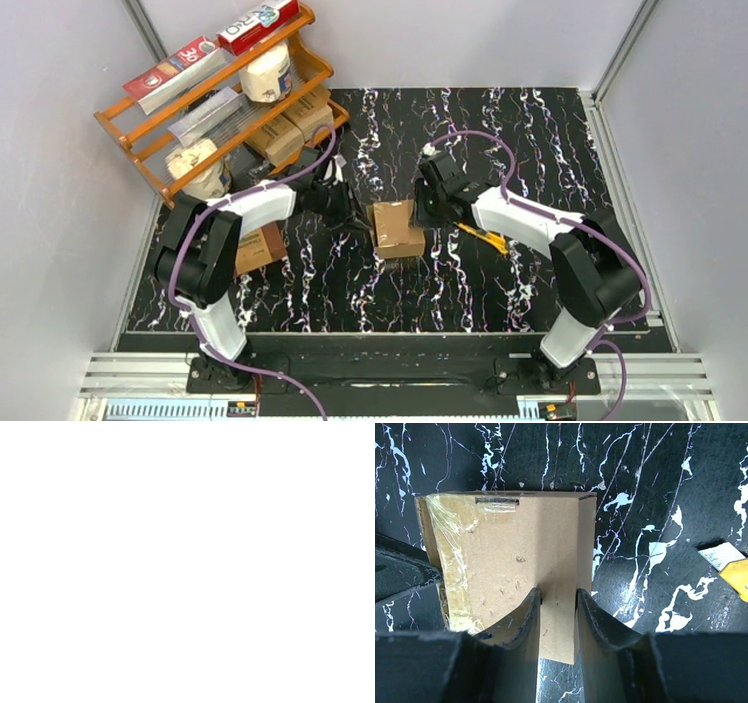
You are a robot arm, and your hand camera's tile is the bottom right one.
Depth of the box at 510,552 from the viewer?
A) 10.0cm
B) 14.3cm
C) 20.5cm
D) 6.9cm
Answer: B
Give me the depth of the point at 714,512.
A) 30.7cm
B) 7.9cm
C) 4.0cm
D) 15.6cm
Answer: D
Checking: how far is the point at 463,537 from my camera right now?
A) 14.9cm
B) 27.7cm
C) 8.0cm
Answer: A
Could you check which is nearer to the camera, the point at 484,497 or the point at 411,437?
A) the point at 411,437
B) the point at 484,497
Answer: B
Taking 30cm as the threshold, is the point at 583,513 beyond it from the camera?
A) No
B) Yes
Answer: A
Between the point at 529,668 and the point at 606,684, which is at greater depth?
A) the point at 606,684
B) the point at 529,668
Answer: B
